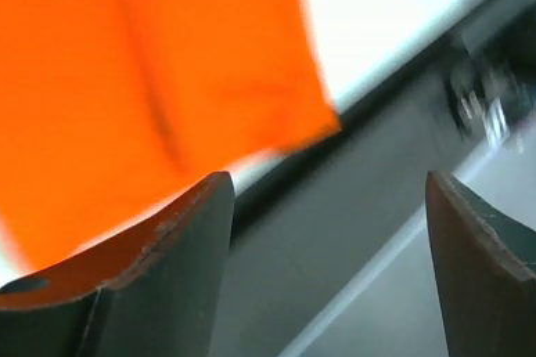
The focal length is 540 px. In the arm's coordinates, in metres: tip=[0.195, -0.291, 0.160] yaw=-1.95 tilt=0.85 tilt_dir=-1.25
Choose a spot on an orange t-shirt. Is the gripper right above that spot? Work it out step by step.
Orange t-shirt: at (96, 21)
Where the gripper would land: (117, 61)
Error right in the image: about -0.007 m
Error up in the image: about 0.020 m
Image right, in the arm's axes = (cos(yaw), sin(yaw)) = (cos(-1.95), sin(-1.95)) = (-0.370, -0.929)
Image up, in the arm's axes = (-sin(yaw), cos(yaw)) = (0.929, -0.370)
Move = error right * image right + error up * image up = -0.007 * (-0.370, -0.929) + 0.020 * (0.929, -0.370) = (0.021, -0.001) m
New position = tip + move = (0.195, -0.291) + (0.021, -0.001) = (0.216, -0.292) m
Distance to move = sqrt(0.021^2 + (-0.001)^2) = 0.021 m
Lined up (within 0.02 m)? 0.021 >= 0.02, so no
